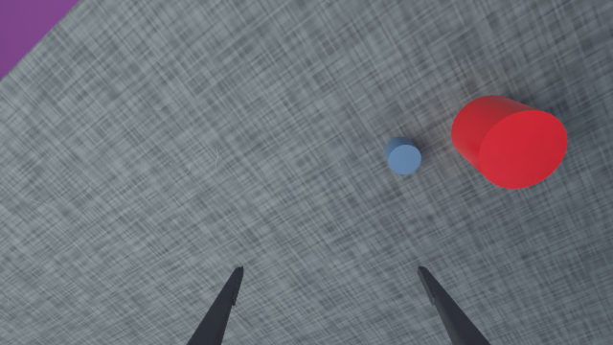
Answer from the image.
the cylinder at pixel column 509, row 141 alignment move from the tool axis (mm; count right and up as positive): [110, 56]
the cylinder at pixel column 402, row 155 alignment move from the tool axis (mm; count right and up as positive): [57, 35]
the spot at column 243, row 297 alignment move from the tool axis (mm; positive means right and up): [-77, -127]
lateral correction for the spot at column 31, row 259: left
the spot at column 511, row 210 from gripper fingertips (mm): 189
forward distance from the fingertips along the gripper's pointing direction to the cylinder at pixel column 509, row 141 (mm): 51
